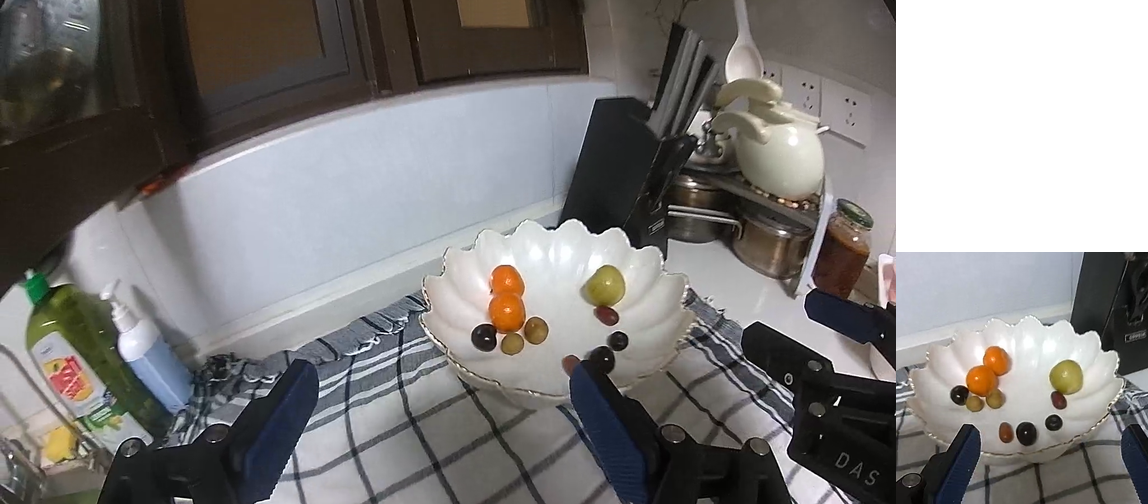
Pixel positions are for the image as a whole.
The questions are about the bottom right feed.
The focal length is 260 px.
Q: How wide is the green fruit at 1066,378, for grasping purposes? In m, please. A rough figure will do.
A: 0.05 m
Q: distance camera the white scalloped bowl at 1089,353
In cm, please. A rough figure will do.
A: 40 cm
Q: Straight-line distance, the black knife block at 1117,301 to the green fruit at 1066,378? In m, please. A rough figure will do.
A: 0.13 m
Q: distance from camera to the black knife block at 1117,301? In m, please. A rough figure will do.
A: 0.36 m
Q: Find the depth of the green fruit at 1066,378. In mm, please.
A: 357 mm
